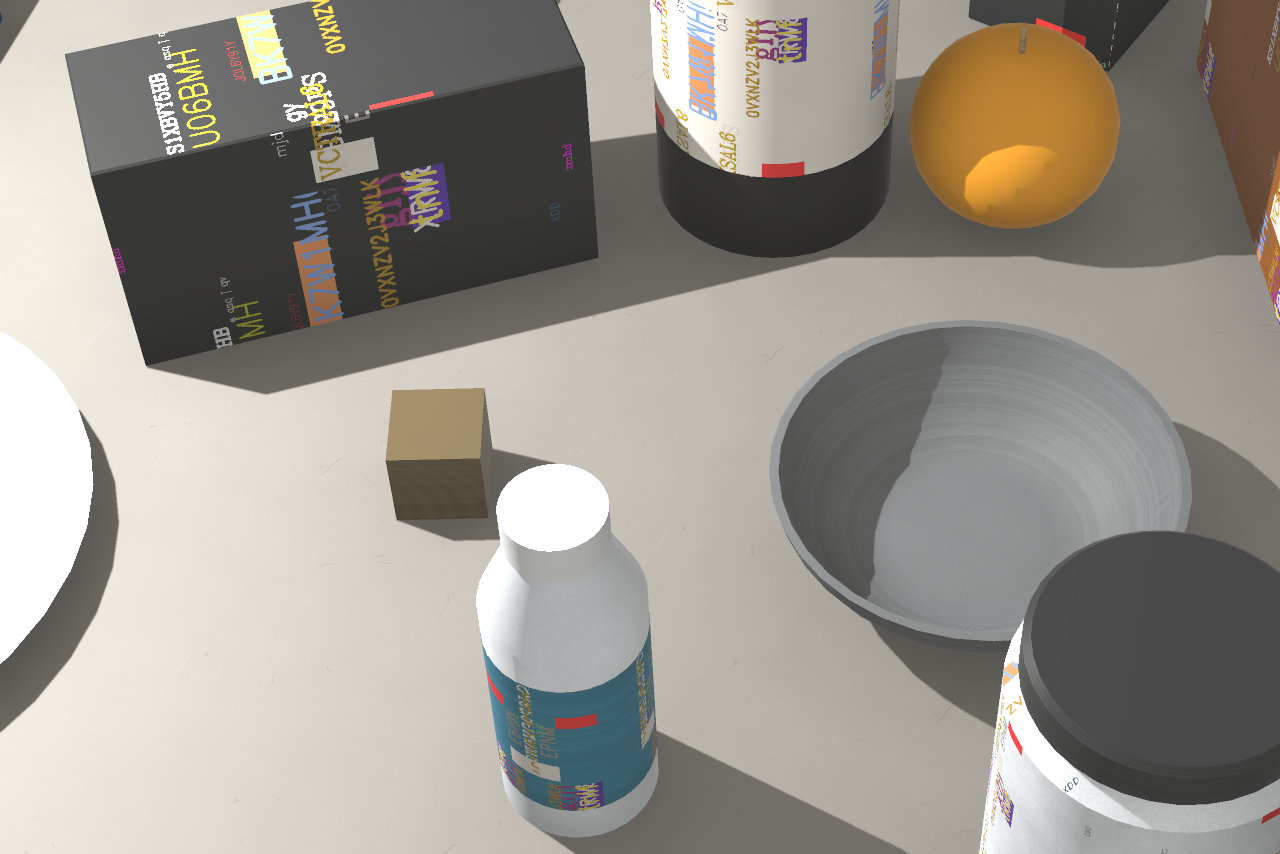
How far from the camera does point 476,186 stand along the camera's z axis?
2.686 feet

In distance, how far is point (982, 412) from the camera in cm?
79.0

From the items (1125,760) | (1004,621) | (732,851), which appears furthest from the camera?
(1004,621)

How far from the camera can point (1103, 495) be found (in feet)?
2.515

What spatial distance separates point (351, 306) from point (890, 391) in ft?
0.654

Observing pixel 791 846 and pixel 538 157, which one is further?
pixel 538 157

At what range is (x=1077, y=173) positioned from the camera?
82.4cm

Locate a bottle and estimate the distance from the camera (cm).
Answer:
(568, 657), 63.3 cm

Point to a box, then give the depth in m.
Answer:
(334, 162), 0.792 m

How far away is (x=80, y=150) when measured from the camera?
914 mm

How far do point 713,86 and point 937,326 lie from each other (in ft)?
0.375

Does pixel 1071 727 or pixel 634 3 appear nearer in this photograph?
pixel 1071 727

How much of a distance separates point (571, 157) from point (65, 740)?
0.264m

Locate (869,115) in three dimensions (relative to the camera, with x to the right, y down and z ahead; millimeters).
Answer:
(81, -110, 826)

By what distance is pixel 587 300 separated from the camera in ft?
2.785

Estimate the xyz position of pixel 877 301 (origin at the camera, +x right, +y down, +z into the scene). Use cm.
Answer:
(8.6, -4.5, 84.3)

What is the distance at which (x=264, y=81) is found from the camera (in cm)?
79.3

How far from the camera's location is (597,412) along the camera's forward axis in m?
0.813

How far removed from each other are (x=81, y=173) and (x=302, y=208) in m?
0.145
